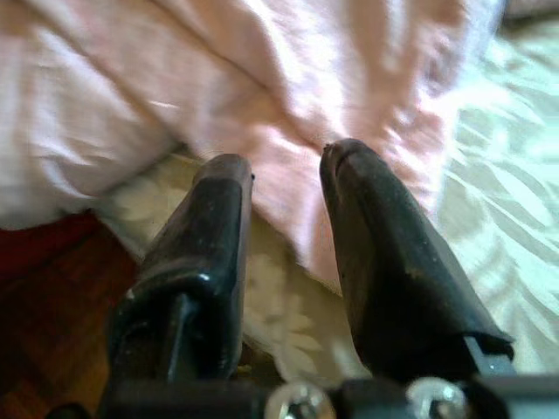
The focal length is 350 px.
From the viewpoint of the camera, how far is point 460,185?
0.213 meters

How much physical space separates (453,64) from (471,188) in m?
0.075

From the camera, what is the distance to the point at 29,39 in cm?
22.0

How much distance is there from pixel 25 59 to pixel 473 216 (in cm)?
29.4

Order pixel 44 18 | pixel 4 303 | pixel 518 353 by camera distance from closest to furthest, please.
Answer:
pixel 518 353 → pixel 44 18 → pixel 4 303

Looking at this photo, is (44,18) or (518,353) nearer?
(518,353)

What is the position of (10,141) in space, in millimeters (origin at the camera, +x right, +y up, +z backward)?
(-162, 40, -211)

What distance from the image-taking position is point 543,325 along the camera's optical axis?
18.6 centimetres

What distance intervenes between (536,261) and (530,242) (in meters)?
0.011

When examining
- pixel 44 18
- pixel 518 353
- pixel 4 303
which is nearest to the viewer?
pixel 518 353

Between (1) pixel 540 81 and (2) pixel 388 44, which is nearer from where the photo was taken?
(2) pixel 388 44

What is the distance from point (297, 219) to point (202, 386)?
0.137 m

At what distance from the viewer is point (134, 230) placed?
0.256 m

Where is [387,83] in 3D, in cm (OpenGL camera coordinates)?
(6.4, 7.2, -20.0)

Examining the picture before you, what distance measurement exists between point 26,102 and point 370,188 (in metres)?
0.232

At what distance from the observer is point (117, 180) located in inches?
8.85

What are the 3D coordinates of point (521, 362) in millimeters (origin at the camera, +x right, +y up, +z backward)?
(129, -82, -182)

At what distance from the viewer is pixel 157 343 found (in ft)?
0.222

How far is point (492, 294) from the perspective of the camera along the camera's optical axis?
0.629 ft

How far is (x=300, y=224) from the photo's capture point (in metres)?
0.186

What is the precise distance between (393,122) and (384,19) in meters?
0.062

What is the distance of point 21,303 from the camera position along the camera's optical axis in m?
0.781

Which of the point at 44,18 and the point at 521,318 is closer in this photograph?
the point at 521,318
